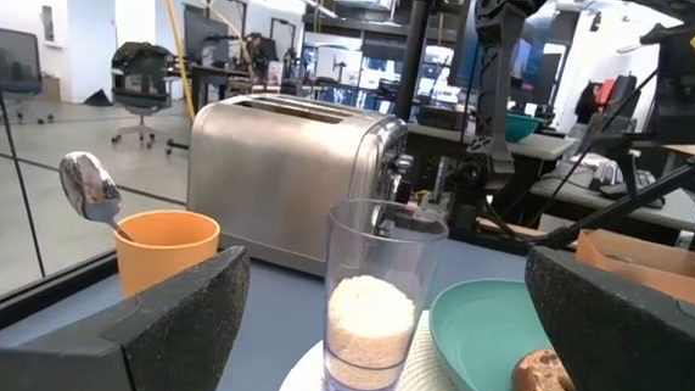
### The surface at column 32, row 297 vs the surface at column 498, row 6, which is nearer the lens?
the surface at column 32, row 297

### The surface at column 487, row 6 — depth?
roughly 614 mm

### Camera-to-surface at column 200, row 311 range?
roughly 78 mm

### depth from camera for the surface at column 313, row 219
roughly 463 mm

